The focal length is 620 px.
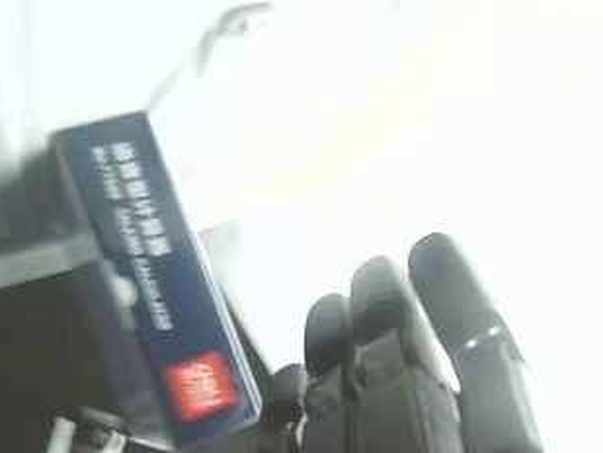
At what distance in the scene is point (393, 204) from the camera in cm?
40.6

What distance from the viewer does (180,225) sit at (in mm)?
250

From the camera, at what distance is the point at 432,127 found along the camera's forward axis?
375 mm

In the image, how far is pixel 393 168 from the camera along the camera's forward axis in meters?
0.402

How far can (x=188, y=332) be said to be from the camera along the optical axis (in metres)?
0.240

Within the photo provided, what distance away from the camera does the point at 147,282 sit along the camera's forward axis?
24.1 cm
